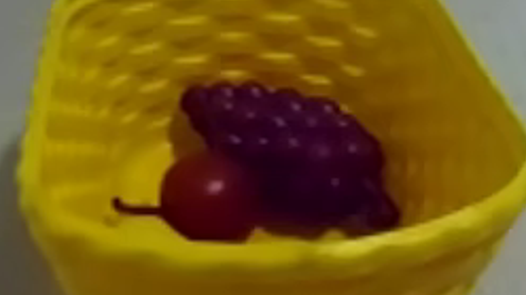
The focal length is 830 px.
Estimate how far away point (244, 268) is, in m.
0.247
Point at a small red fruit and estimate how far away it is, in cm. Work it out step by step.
Pixel: (206, 209)
Endpoints: (178, 229), (207, 154)
Size in pixels = sqrt((207 - 178)**2 + (229 - 154)**2) = 80 px
True size ~ 3.9 cm
Depth = focal length * true size / size in pixels = 830 * 3.9 / 80 = 40.5 cm
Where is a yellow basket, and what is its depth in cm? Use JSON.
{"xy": [325, 24], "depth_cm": 44.2}
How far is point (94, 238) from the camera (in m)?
0.253
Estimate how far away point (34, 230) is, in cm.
27.1
